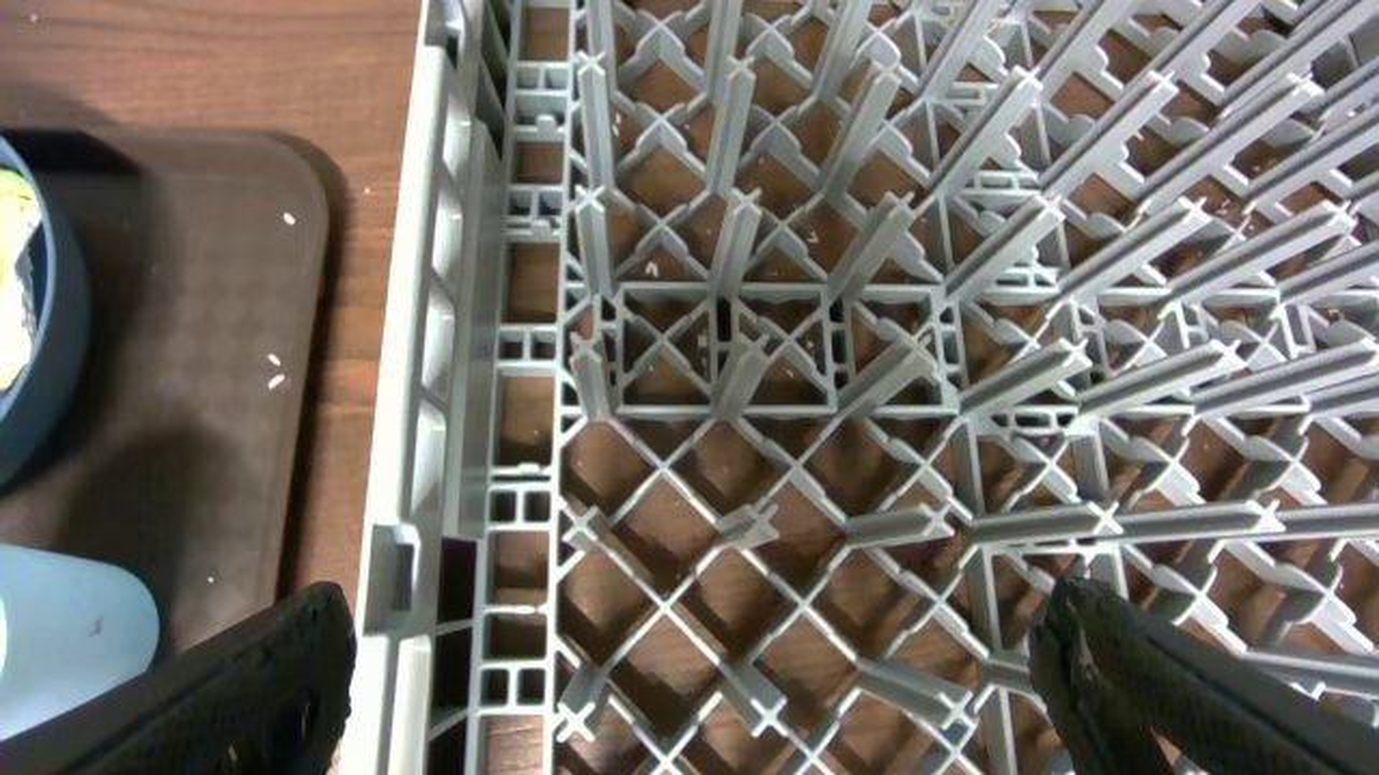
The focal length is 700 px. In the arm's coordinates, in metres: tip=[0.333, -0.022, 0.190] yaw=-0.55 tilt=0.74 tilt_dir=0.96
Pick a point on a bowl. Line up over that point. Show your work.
Bowl: pixel (35, 399)
Spot straight below the gripper: (658, 620)
Error right in the image: about -0.229 m
Error up in the image: about 0.075 m
Image right, in the arm's axes = (cos(yaw), sin(yaw)) = (cos(-0.55), sin(-0.55)) = (0.853, -0.523)
Image up, in the arm's axes = (-sin(yaw), cos(yaw)) = (0.523, 0.853)
Move = error right * image right + error up * image up = -0.229 * (0.853, -0.523) + 0.075 * (0.523, 0.853) = (-0.156, 0.184) m
Target = tip + move = (0.333, -0.022) + (-0.156, 0.184) = (0.177, 0.162) m
Distance to move = sqrt((-0.156)^2 + 0.184^2) = 0.241 m
Lined up before the move (within 0.02 m)? 0.241 >= 0.02, so no
